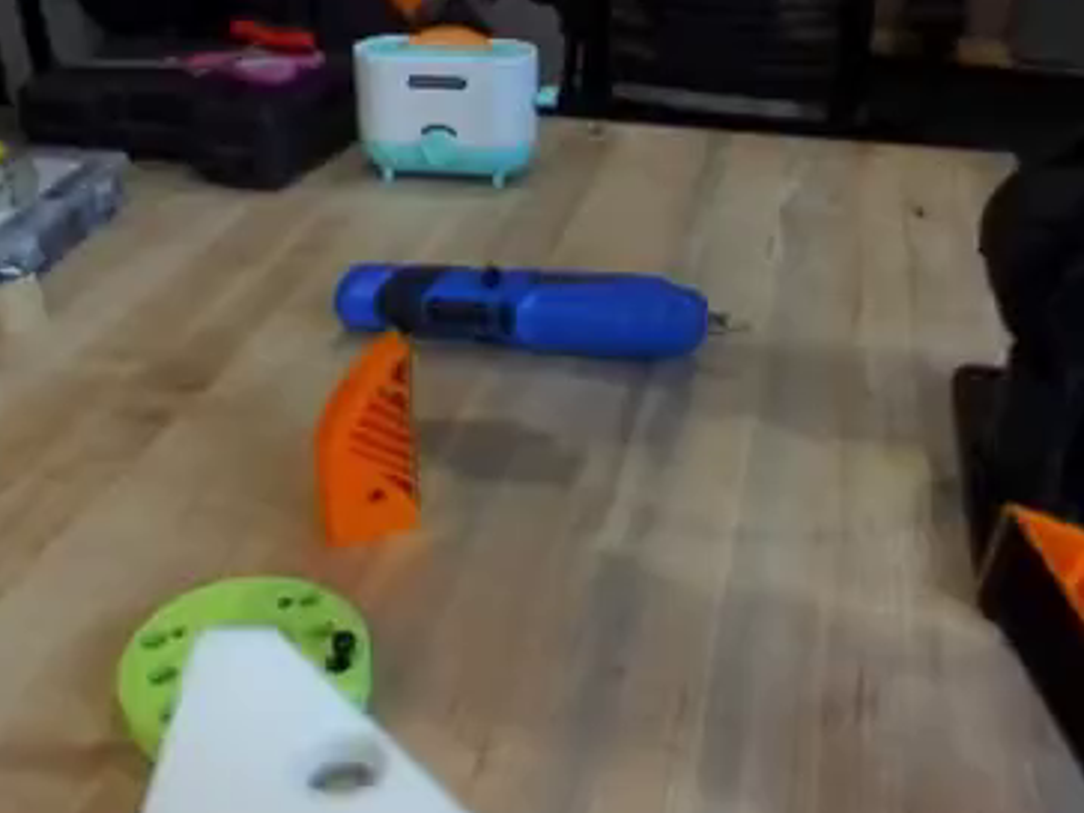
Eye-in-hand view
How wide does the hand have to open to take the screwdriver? Just about 42 mm.
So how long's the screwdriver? Approximately 207 mm.
